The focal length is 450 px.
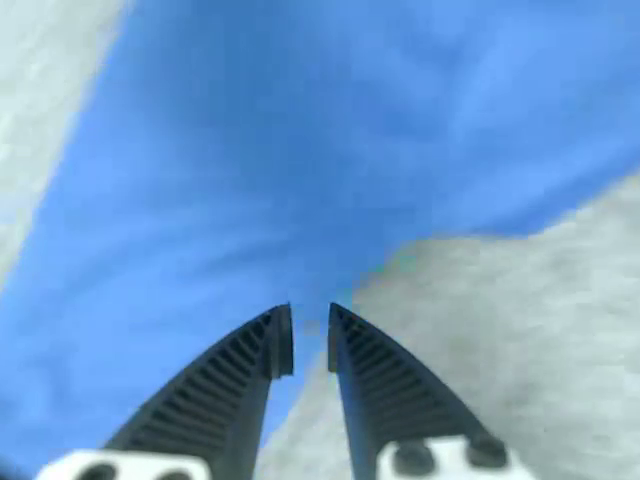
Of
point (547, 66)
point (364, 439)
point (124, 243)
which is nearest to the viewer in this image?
point (364, 439)

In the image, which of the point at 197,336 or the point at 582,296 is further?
the point at 197,336

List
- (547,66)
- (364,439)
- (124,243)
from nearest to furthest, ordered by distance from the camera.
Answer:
1. (364,439)
2. (547,66)
3. (124,243)

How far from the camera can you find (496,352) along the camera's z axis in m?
0.20

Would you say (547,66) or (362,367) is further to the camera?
(547,66)

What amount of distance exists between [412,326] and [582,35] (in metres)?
0.13

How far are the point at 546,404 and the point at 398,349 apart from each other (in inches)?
5.05

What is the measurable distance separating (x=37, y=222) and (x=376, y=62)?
0.561ft

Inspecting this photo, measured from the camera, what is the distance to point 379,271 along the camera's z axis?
0.643 feet

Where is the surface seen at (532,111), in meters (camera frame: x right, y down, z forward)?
(0.084, -0.050, 0.176)

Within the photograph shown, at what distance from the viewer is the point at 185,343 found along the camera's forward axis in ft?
0.71

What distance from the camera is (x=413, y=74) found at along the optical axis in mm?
180

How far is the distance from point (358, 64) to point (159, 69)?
0.277ft

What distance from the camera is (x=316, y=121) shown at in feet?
0.62

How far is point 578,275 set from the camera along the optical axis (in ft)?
0.61

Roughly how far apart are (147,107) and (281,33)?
0.07 metres

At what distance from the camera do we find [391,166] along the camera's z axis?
0.19 m

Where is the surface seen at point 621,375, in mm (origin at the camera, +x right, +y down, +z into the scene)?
(128, 57, 191)

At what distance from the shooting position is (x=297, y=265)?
7.89 inches

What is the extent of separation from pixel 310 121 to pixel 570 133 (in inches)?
4.02

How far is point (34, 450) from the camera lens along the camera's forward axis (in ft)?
0.79

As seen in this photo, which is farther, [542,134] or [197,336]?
[197,336]

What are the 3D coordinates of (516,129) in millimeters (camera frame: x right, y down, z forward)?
(78, -44, 178)
